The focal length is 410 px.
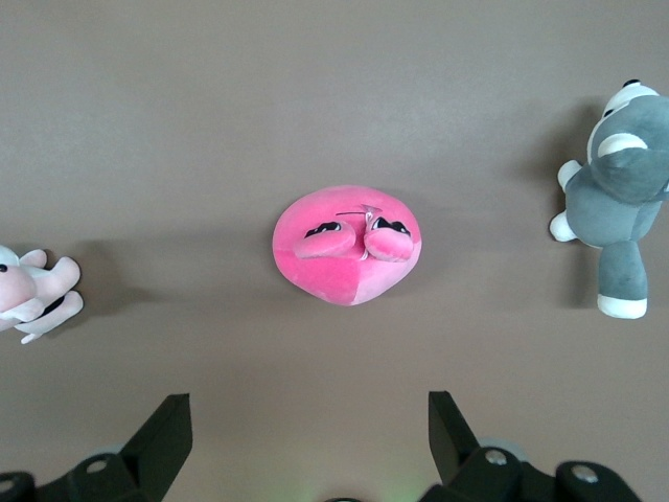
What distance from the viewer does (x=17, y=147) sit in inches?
23.13

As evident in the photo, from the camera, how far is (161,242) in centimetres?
60.7

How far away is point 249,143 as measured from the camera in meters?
0.573

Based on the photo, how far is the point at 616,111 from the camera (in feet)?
1.450

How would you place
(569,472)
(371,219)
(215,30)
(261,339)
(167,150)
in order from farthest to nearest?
(261,339), (167,150), (215,30), (371,219), (569,472)

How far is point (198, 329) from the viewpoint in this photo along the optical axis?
2.079 feet

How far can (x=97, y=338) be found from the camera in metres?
0.644

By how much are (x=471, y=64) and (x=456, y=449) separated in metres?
0.544

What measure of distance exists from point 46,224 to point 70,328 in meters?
0.170

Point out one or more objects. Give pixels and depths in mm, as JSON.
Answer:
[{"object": "toy", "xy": [347, 245], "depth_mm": 412}]

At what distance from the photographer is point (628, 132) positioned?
0.413 m

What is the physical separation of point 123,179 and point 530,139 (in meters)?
0.583

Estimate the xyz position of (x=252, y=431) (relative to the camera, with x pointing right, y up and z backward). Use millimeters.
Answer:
(-140, -296, -667)

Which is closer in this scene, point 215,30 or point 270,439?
point 215,30

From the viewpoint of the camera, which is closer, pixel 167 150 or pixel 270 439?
pixel 167 150

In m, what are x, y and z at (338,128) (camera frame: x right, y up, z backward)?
(0.002, 0.173, -0.563)

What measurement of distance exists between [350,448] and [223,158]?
0.501 meters

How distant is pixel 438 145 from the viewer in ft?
1.845
